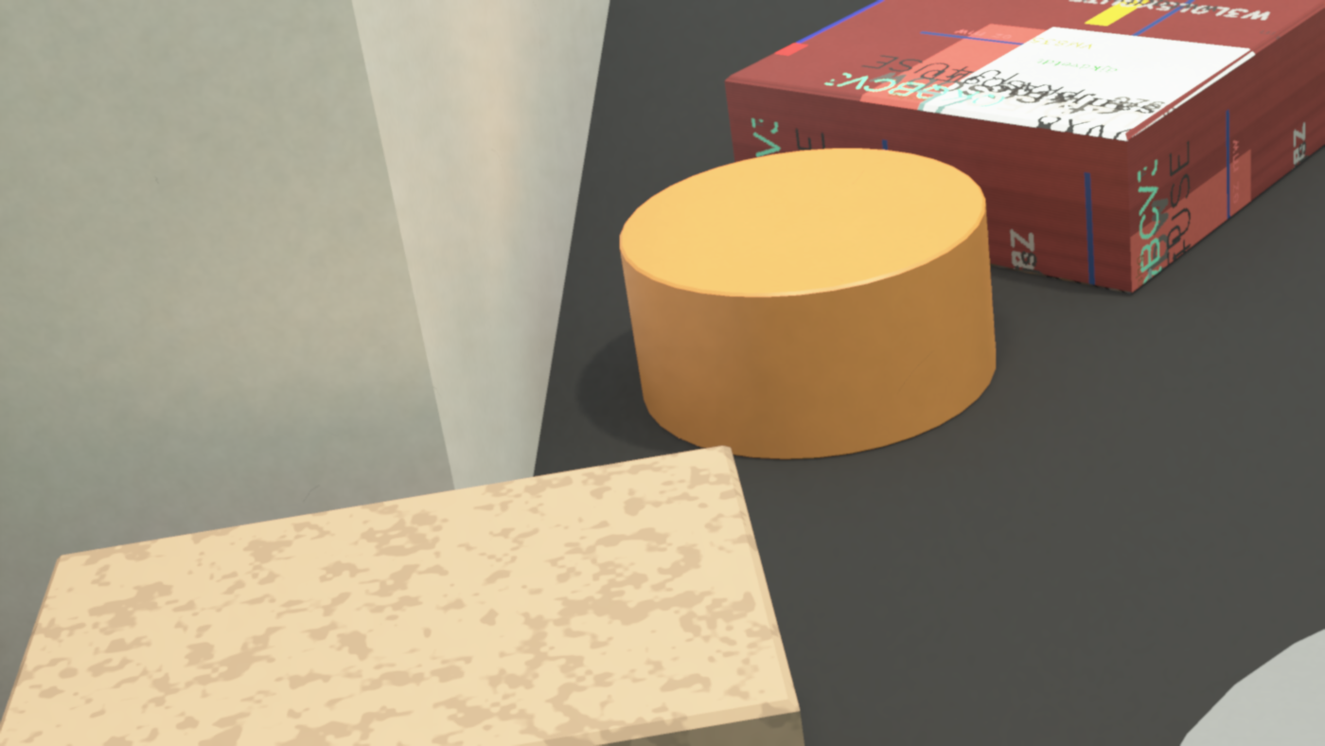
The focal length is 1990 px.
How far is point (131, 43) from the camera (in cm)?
20.3
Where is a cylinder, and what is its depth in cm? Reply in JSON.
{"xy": [811, 302], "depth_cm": 26.7}
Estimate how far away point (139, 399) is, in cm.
22.1
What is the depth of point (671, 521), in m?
0.195
